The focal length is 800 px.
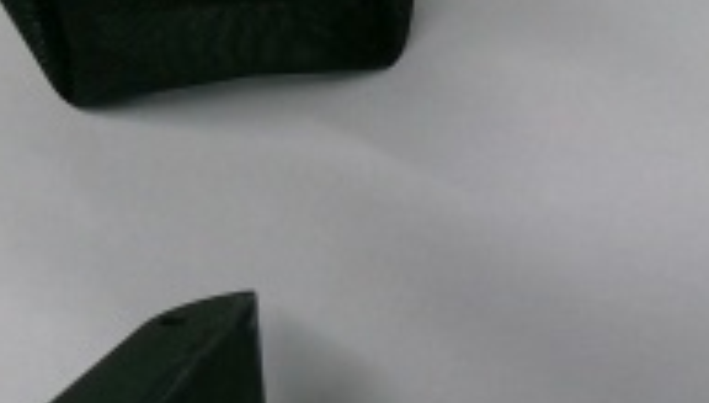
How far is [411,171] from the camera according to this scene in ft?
0.407

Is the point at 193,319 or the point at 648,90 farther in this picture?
the point at 648,90

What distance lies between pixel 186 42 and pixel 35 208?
0.034 meters

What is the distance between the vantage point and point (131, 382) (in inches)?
2.80

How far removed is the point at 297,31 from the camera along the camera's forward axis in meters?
0.129

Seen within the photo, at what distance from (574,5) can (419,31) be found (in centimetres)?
2.7

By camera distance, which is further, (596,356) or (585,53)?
(585,53)

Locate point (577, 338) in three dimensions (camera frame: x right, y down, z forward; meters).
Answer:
(0.030, 0.018, 0.104)

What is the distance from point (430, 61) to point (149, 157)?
0.047m

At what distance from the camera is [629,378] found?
0.100 m

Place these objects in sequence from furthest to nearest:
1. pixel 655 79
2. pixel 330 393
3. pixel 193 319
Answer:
pixel 655 79
pixel 330 393
pixel 193 319

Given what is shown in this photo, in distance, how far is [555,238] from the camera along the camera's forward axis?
11.3 cm

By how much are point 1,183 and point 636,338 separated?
98 millimetres

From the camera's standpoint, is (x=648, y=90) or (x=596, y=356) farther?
(x=648, y=90)

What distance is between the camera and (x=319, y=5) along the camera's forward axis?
125 mm

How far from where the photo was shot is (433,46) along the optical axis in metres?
0.138

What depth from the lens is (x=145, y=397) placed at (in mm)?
68

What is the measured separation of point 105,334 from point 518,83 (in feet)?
0.239

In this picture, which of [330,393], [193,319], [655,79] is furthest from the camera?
[655,79]

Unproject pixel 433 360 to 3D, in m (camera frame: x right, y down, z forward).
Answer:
(0.011, 0.021, 0.106)

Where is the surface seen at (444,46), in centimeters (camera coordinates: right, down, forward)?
(1.6, -2.6, 13.7)

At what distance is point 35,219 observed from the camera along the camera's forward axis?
0.130 metres
